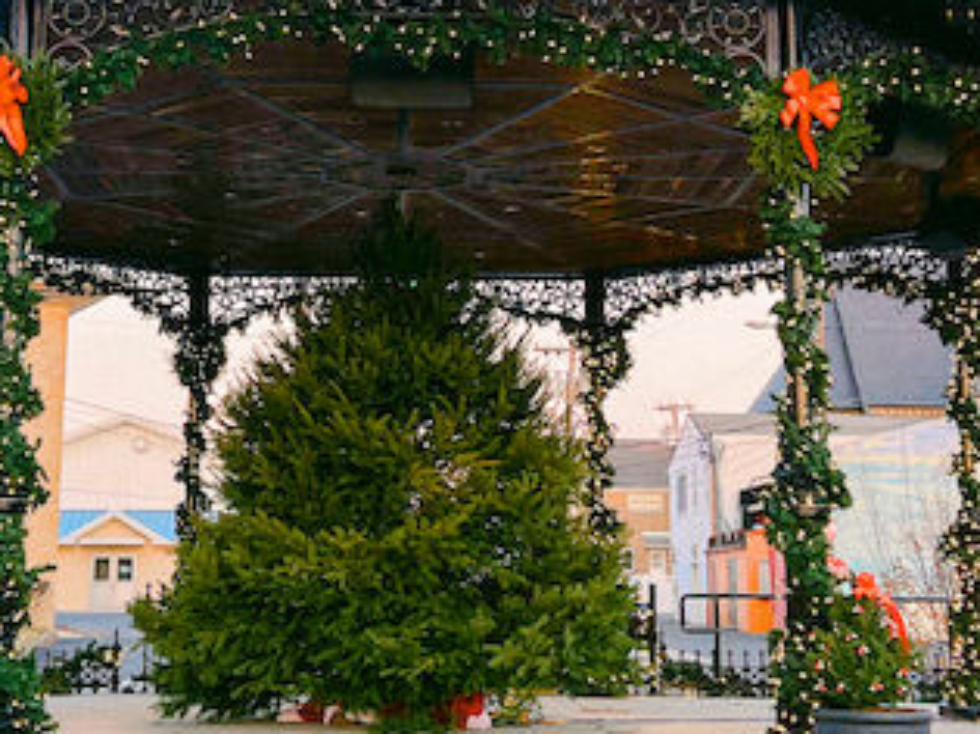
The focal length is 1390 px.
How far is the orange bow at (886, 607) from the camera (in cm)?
727.0
